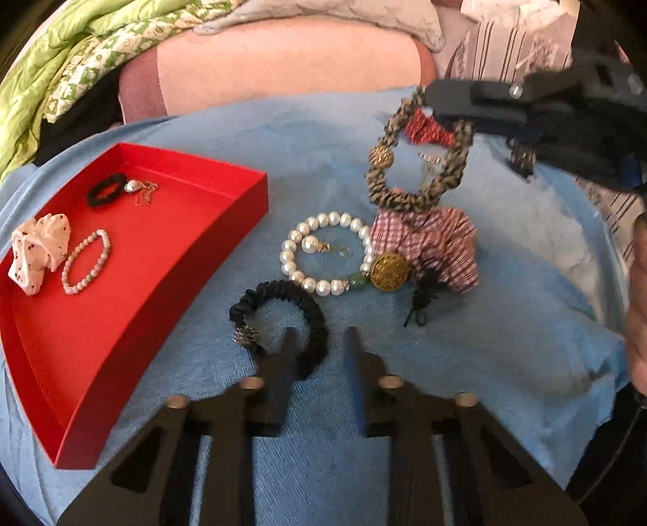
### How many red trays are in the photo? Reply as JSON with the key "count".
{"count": 1}

### How far apart, point to point, are the spot at pixel (459, 104) and the plaid scrunchie seen at (437, 247) (inches)? A rough figure will do.
Approximately 4 in

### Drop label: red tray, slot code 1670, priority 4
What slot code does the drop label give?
Slot code 1670

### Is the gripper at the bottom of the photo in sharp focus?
No, the gripper in the foreground looks blurry.

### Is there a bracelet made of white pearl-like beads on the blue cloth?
Yes, there is one.

